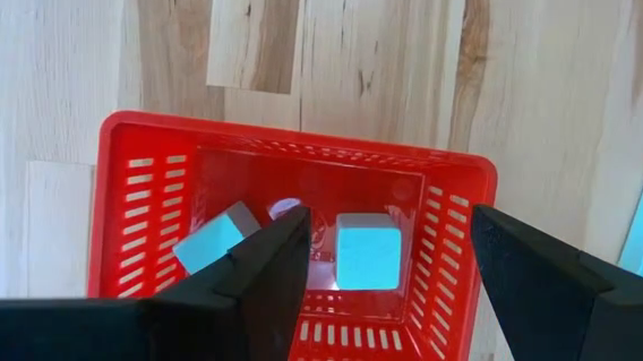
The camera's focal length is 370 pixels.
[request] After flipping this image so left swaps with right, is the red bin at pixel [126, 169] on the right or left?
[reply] right
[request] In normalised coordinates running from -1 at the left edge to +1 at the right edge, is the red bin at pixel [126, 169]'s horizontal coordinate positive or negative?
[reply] negative
